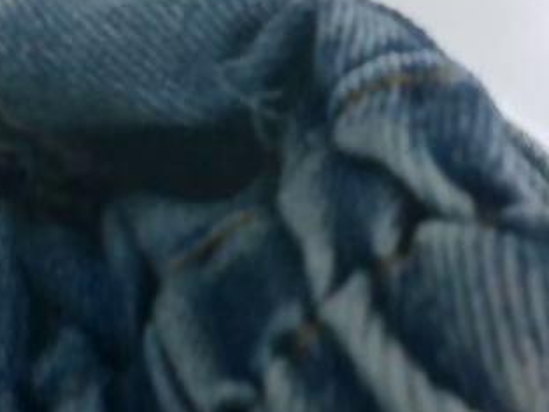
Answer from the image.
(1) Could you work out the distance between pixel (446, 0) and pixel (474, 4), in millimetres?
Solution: about 14 mm
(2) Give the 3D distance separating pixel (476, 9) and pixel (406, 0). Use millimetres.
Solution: about 33 mm
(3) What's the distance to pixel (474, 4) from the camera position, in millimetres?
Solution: about 433 mm
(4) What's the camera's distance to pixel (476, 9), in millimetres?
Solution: about 433 mm
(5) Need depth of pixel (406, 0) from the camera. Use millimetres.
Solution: about 416 mm
